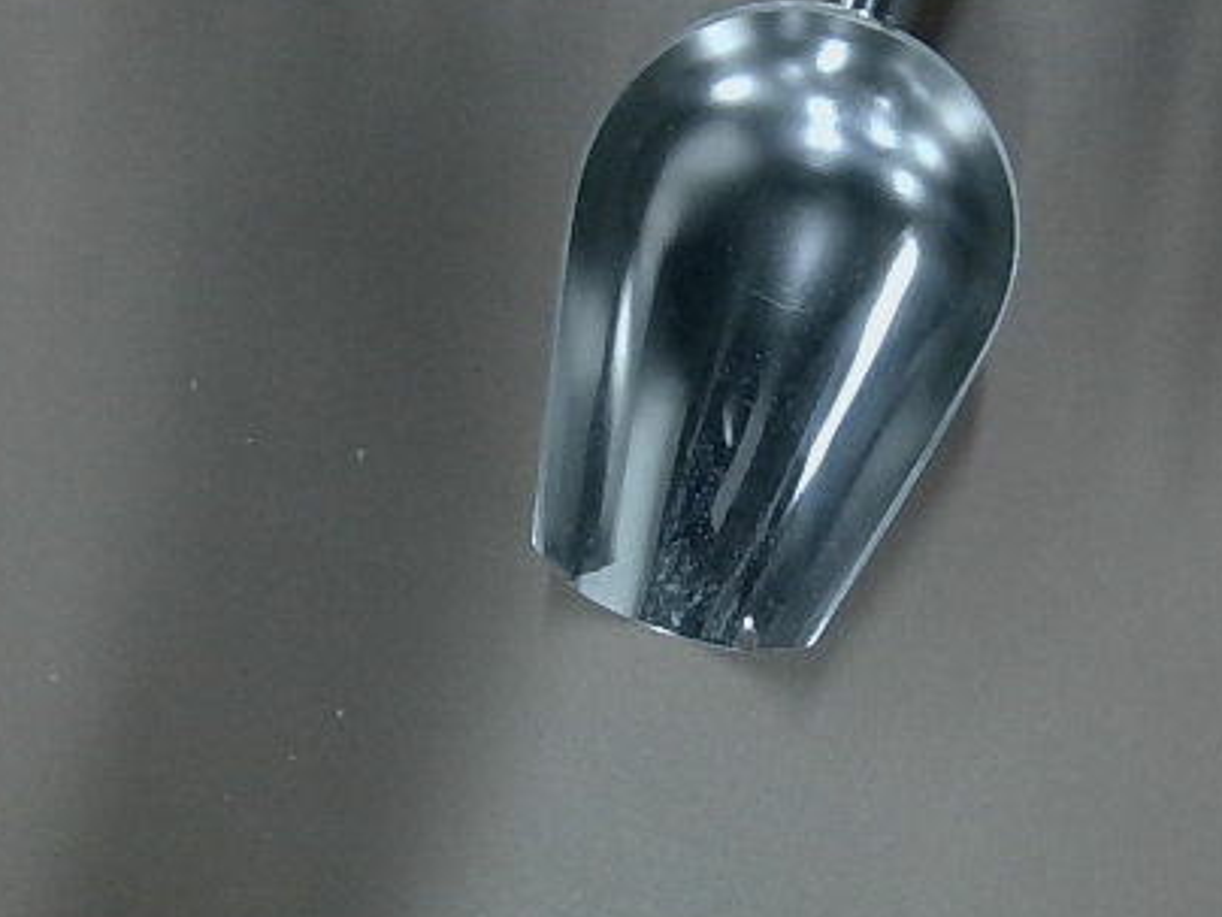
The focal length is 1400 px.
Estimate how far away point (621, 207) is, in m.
0.304
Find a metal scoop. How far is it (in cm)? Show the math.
Location: (787, 273)
Opposite edges: (581, 172), (1013, 247)
Apparent span = √((1013 − 581)² + (247 − 172)²) = 438 px
True span ≈ 9.5 cm
Depth = focal length × true span / apparent span = 1400 × 9.5 / 438 = 30.4 cm
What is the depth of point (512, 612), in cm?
34.3
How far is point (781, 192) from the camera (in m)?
0.301
